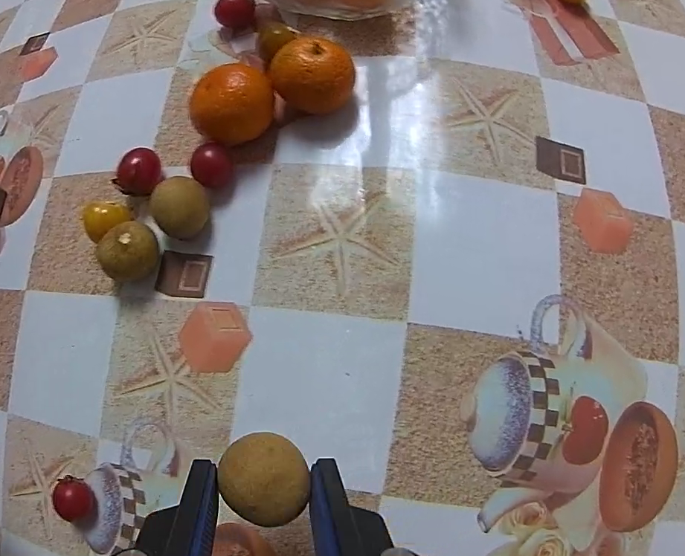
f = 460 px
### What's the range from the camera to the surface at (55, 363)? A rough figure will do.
19 centimeters.

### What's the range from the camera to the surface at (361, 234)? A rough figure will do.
19 centimeters.

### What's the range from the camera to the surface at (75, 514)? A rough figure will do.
15 centimeters.

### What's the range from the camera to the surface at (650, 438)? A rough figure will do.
15 centimeters.

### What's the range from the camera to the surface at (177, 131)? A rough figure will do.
21 centimeters.

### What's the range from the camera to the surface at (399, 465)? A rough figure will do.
16 centimeters.

